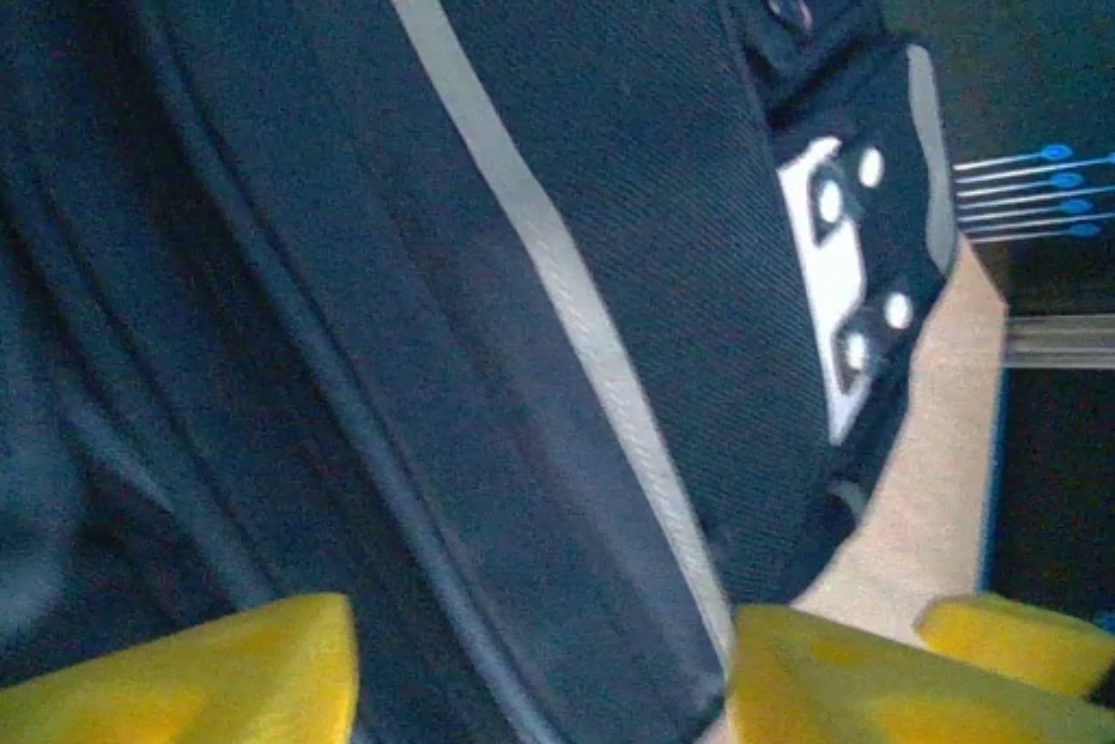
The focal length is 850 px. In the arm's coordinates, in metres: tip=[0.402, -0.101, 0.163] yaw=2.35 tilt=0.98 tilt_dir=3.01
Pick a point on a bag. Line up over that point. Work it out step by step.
Bag: at (381, 262)
Where the gripper would land: (154, 541)
Gap right in the image ≈ 0.031 m
Gap up in the image ≈ 0.053 m
Image right, in the arm's axes = (cos(yaw), sin(yaw)) = (cos(2.35), sin(2.35)) = (-0.703, 0.711)
Image up, in the arm's axes = (-sin(yaw), cos(yaw)) = (-0.711, -0.703)
Move = gap right × image right + gap up × image up = 0.031 × (-0.703, 0.711) + 0.053 × (-0.711, -0.703) = (-0.059, -0.015) m
Target = tip + move = (0.402, -0.101) + (-0.059, -0.015) = (0.343, -0.116) m
Distance to move = √((-0.059)² + (-0.015)²) = 0.061 m
Lined up before moving (within 0.02 m)? 0.061 ≥ 0.02, so no
